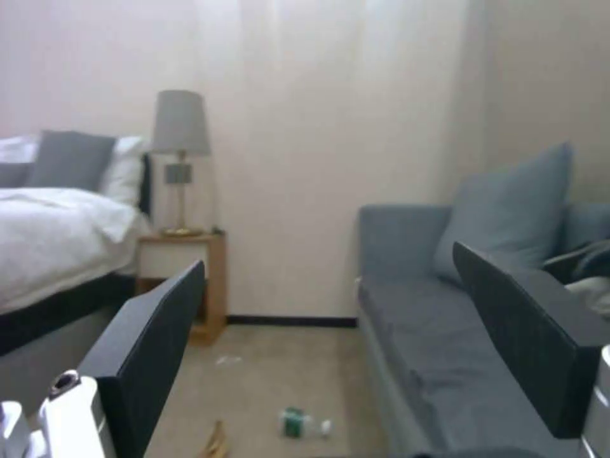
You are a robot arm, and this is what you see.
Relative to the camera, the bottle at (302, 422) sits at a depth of 1.0 meters.
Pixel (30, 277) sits 1.0 meters from the camera.
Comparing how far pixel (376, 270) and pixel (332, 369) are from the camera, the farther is pixel (376, 270).
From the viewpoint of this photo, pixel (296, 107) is 1.9 meters away.
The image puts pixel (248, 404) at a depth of 1.2 meters.
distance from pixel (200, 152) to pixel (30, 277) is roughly 0.9 meters
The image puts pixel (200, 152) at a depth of 1.7 meters.
